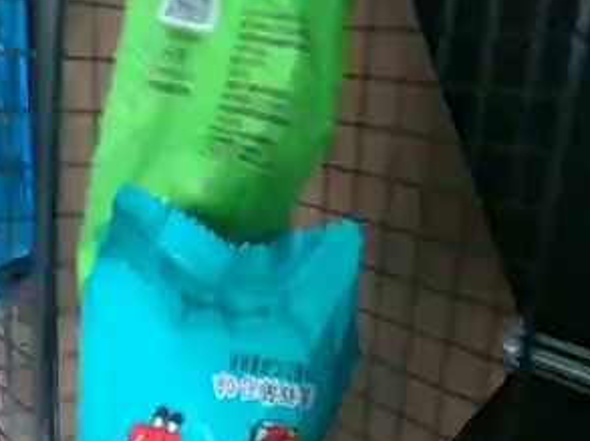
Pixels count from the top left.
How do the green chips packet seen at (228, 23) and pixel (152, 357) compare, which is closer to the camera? pixel (152, 357)
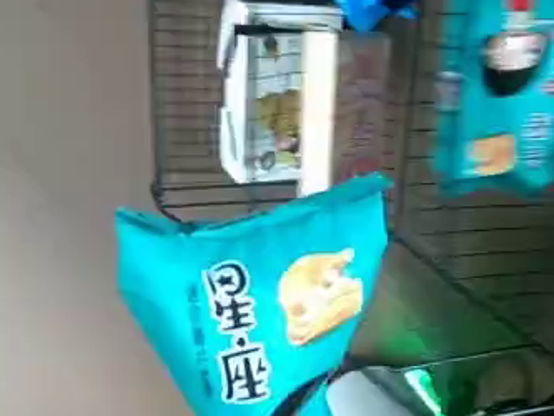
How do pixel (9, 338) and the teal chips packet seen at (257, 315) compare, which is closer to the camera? teal chips packet seen at (257, 315)
